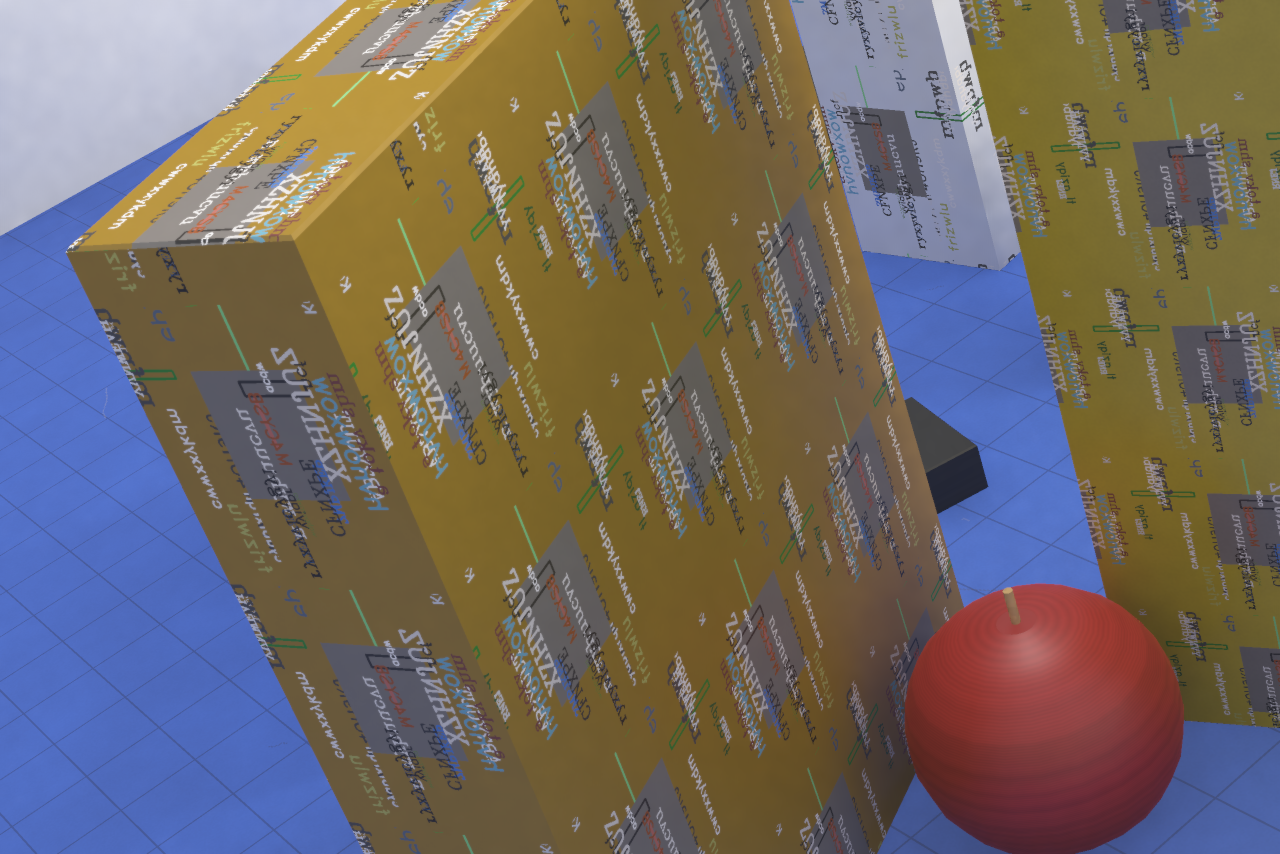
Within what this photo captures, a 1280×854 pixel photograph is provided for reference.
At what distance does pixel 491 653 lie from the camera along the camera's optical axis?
45.3cm

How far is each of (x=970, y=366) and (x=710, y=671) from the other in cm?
30.4

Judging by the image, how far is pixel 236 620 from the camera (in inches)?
32.03

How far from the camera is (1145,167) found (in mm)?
522

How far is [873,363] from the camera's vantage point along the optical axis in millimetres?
611

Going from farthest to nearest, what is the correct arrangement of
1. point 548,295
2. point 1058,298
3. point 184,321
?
point 1058,298 → point 548,295 → point 184,321

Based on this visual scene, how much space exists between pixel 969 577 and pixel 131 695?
11.80 inches

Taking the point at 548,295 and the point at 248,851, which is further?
the point at 248,851

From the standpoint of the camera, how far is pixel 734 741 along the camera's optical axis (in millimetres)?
542

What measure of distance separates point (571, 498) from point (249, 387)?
8.1 cm

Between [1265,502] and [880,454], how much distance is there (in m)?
0.105

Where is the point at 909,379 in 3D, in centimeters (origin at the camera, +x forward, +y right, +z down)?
(81.2, 9.7, -1.7)

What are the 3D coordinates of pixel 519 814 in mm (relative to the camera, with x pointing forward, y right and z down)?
(474, -25, 82)

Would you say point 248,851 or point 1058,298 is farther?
point 248,851

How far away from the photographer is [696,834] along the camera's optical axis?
0.526 metres

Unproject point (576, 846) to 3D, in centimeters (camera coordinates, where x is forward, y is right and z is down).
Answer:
(48.1, -1.4, 9.0)

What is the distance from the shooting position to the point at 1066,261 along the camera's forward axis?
1.795 feet

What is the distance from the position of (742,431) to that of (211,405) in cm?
15.3

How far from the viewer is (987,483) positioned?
0.740 meters

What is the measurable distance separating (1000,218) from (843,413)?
0.279m

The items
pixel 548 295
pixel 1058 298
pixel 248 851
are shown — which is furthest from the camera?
pixel 248 851

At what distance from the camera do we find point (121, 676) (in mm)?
806

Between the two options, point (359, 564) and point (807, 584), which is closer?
point (359, 564)
